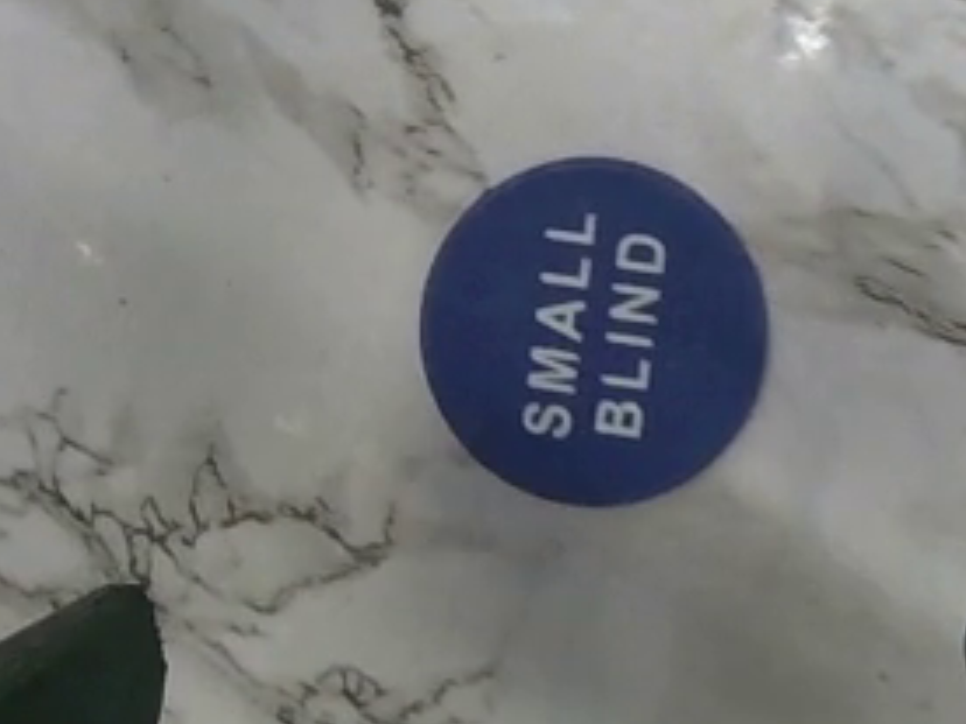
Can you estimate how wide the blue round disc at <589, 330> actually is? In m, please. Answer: The blue round disc at <589, 330>: about 0.048 metres.
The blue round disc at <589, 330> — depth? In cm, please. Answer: Roughly 18.7 centimetres.
